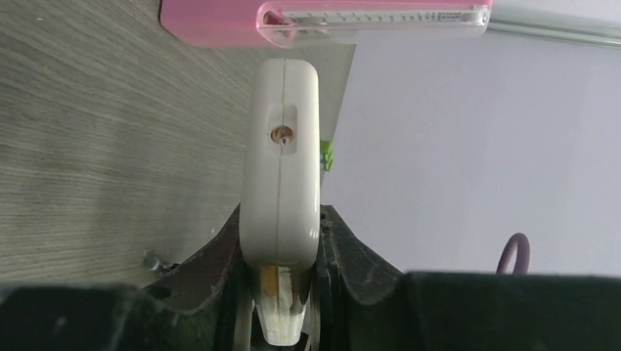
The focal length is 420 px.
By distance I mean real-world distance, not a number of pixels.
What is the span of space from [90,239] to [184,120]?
0.11 meters

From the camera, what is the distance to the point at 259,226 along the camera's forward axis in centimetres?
9.2

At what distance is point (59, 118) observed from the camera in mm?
207

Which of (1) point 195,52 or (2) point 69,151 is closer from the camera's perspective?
(2) point 69,151

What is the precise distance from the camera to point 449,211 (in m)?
0.91

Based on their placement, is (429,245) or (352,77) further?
(352,77)

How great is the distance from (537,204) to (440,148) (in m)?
0.22

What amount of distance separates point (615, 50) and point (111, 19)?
3.333 feet

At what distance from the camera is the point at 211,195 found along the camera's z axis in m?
0.40

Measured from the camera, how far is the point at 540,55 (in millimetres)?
914

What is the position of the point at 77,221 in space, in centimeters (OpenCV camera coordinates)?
(-13.4, 2.6, 23.8)

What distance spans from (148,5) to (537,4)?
847 mm

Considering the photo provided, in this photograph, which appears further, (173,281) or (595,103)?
(595,103)

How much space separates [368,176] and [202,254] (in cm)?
87.4

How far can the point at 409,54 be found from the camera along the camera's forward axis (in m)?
0.97

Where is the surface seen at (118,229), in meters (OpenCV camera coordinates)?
(-0.127, 0.036, 0.277)

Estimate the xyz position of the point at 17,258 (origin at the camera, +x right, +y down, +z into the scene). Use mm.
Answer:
(-145, 41, 203)

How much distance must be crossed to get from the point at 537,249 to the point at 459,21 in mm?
761

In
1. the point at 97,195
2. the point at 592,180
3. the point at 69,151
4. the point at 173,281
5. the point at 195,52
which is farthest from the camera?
the point at 592,180

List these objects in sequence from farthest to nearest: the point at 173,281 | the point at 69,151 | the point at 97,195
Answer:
the point at 97,195
the point at 69,151
the point at 173,281

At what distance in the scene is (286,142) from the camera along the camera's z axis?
0.322ft

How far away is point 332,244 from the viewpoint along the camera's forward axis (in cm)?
9.8

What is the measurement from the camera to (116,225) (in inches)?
10.78
